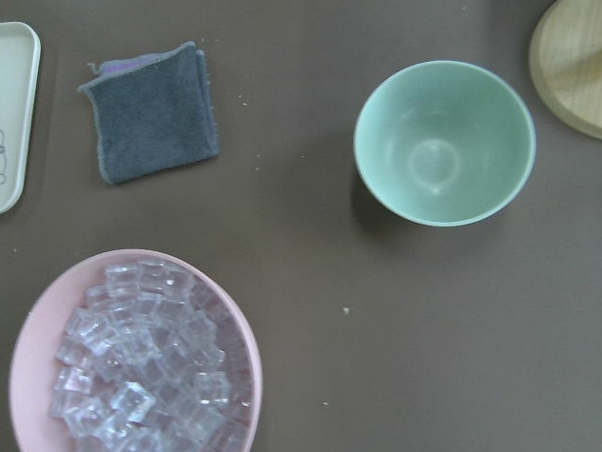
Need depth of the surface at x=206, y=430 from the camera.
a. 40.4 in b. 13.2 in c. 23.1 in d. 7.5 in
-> b
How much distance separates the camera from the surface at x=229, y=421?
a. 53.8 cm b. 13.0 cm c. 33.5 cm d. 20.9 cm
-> c
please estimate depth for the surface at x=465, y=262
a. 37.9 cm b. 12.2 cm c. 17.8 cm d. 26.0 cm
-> a
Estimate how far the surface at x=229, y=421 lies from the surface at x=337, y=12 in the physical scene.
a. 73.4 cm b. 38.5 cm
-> b
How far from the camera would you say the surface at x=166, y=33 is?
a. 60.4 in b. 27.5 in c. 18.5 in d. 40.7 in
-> c
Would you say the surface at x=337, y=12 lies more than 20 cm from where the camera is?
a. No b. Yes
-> b
